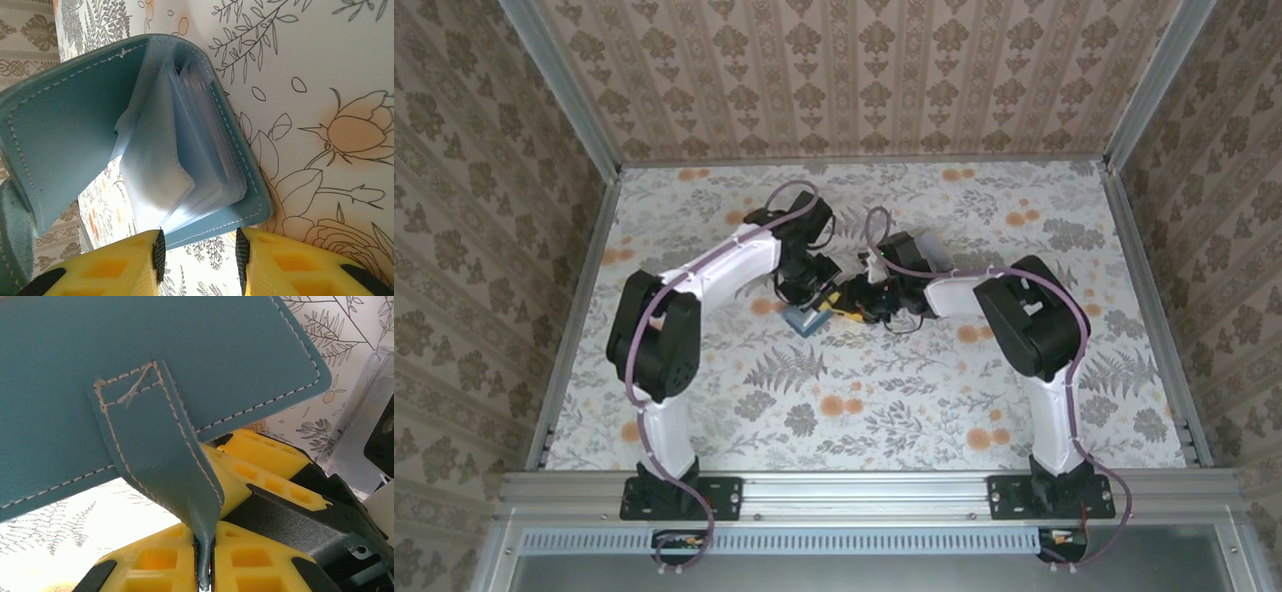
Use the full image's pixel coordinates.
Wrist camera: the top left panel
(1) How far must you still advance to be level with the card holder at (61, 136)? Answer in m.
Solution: About 0.012 metres along the axis.
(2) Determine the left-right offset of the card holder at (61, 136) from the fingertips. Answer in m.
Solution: My estimate is 0.051 metres left.
